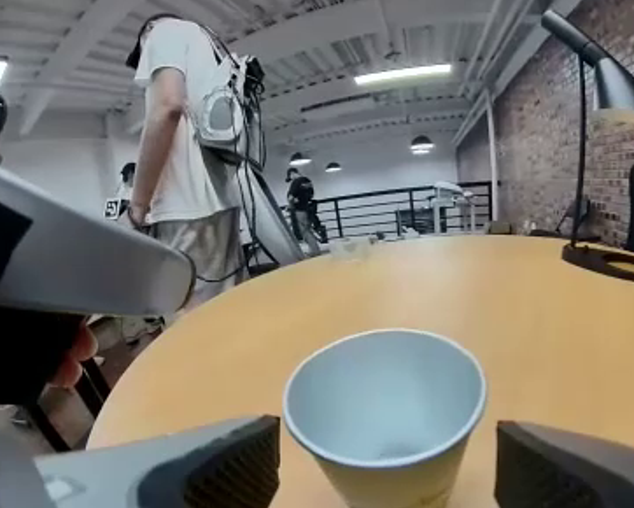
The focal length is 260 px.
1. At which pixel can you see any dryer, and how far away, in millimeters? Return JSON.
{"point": null, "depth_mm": null}
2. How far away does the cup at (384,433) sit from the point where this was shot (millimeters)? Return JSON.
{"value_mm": 113}
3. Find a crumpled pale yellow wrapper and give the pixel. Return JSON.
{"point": null}
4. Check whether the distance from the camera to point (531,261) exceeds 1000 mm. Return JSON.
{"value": false}
